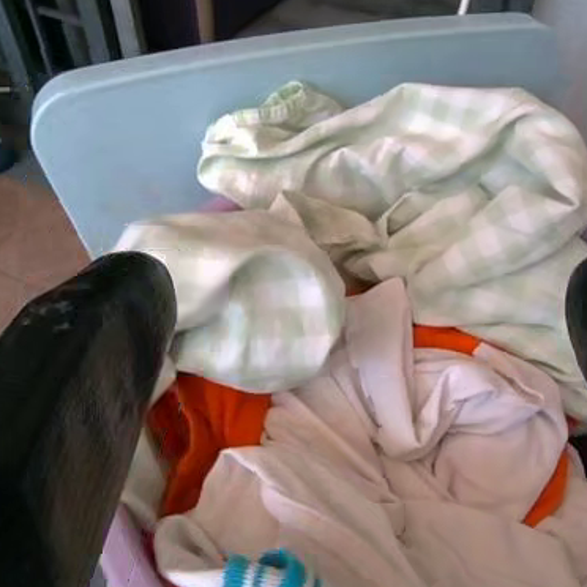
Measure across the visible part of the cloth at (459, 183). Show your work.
Actual size ≈ 12.5 cm
Opposite edges: (402, 276), (518, 90)
Apparent size = √((518 − 402)² + (276 − 90)²) = 219 px
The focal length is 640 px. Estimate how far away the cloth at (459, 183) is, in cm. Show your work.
Depth = focal length × actual size ÷ apparent size = 640 × 12.5 ÷ 219 = 36.5 cm
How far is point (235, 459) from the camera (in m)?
0.269
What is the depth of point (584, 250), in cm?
36.5
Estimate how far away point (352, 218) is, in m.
0.384
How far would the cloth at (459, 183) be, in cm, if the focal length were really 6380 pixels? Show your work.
Depth = focal length × actual size ÷ apparent size = 6380 × 12.5 ÷ 219 = 364.2 cm
